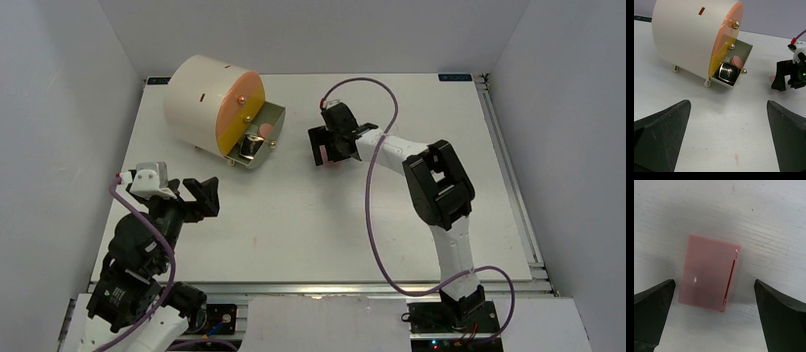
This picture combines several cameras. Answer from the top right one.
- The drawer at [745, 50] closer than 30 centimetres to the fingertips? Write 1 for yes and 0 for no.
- 0
